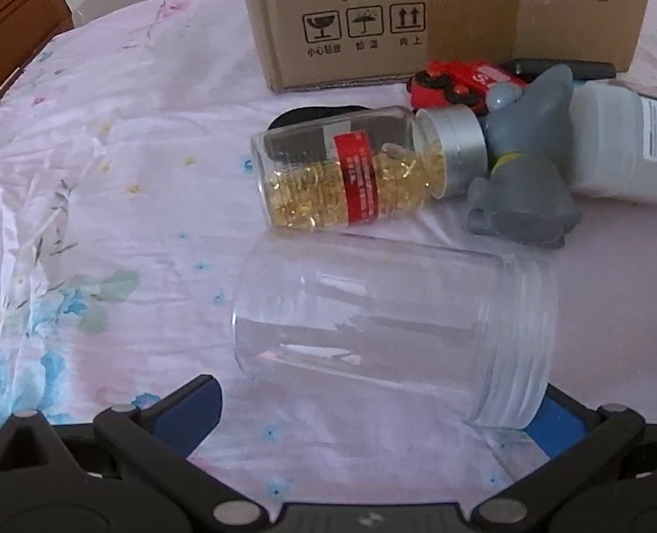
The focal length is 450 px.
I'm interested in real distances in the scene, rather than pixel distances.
* **the point at [600, 236] → the point at [370, 220] length:** 10.6 cm
* **the point at [636, 37] → the point at [639, 264] length:** 17.5 cm
* **the point at [229, 354] → the point at [116, 187] length:** 12.8 cm
* **the point at [639, 264] distance to camera:** 16.7 cm
* **depth of the point at [370, 220]:** 19.6 cm
* **greater camera distance (the point at [116, 187], the point at [229, 354]):** The point at [116, 187]
* **camera range gap the point at [557, 47] over the point at [600, 236]:** 5.7 cm
* **camera range to the point at [636, 37]:** 22.1 cm
